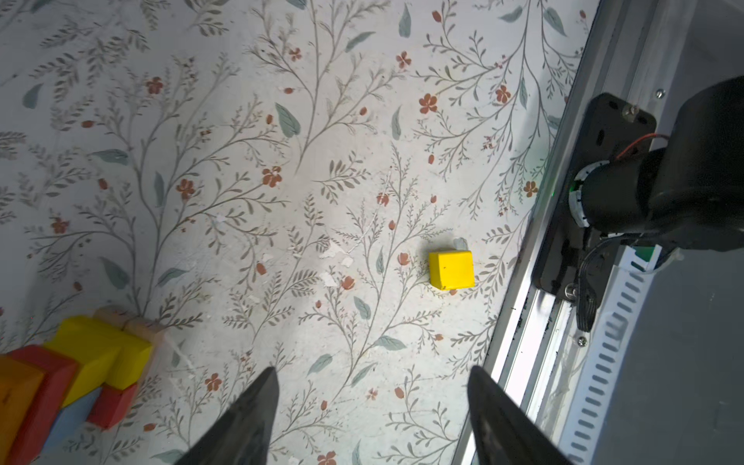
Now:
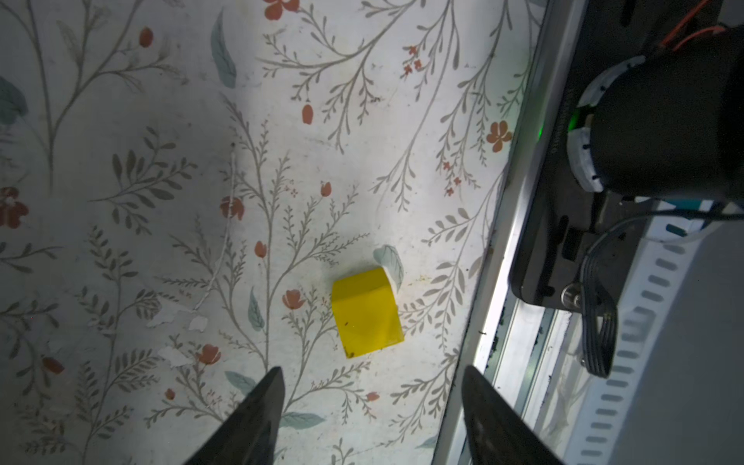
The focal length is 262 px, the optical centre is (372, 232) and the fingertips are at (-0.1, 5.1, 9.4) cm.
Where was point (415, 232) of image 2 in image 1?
[479, 233]
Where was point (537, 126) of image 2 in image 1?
[552, 187]
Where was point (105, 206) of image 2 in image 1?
[319, 185]
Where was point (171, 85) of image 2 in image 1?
[368, 133]
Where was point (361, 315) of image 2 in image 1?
[453, 264]
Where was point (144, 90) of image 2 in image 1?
[355, 133]
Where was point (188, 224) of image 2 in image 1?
[358, 203]
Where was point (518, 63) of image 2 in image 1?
[542, 154]
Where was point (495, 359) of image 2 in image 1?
[519, 333]
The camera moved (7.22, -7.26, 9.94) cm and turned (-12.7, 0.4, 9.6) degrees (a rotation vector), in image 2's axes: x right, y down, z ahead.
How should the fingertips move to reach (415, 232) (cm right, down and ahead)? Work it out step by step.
Same point in image 1: (479, 233)
Lens distortion: small
Corrected for the turn = (479, 233) rotated by (12.7, -0.4, -9.6) degrees = (474, 156)
Parallax in y = 156 − 232 = -76 px
Pixels from centre = 156 − 232 = -76 px
Depth = (focal length × move down − pixels from centre × move ahead) / parallax = (262 × (-7.26) − (-76) × 9.94) / (-76) = (-1902.12 − (-755.44)) / (-76) = -1146.68 / (-76) = 15.1 cm
Right of the camera = (x − centre x) × depth / focal length = (415 − 372) × 15.1 / 262 = 2.5 cm
Down from the camera = (y − centre y) × depth / focal length = (232 − 232) × 15.1 / 262 = 0.0 cm
Offset = (right, down, depth) − fingertips = (2.5, 0.0, 15.1) − (-0.1, 5.1, 9.4) = (2.6, -5.1, 5.7) cm
If I closed now, would that point be between the fingertips? no
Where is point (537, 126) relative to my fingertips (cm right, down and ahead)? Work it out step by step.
Same point in image 1: (552, 187)
Lens distortion: small
Corrected for the turn = (552, 187) rotated by (12.7, -0.4, -9.6) degrees = (548, 92)
Parallax in y = 92 − 126 = -34 px
Pixels from centre = 92 − 232 = -140 px
Depth = (focal length × move down − pixels from centre × move ahead) / parallax = (262 × (-7.26) − (-140) × 9.94) / (-34) = (-1902.12 − (-1391.6)) / (-34) = -510.52 / (-34) = 15.0 cm
Right of the camera ≈ 9.4 cm
Down from the camera ≈ -5.7 cm
Offset = (right, down, depth) − fingertips = (9.4, -5.7, 15.0) − (-0.1, 5.1, 9.4) = (9.5, -10.8, 5.6) cm
If I closed now, would that point be between the fingertips? no
